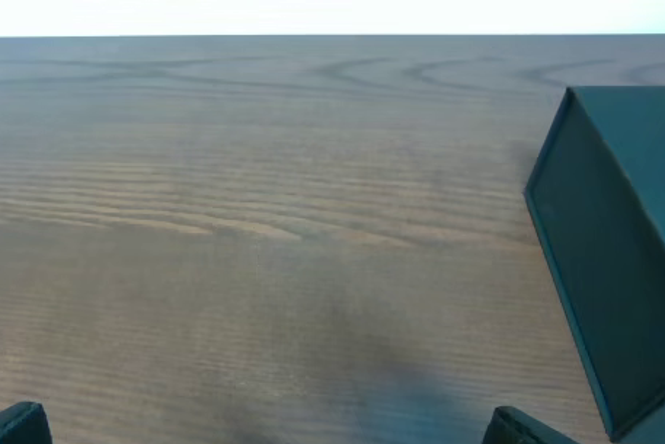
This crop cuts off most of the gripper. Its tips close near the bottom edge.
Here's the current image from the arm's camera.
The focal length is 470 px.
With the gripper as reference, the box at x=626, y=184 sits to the right.
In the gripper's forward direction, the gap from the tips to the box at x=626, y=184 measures 0.141 metres.
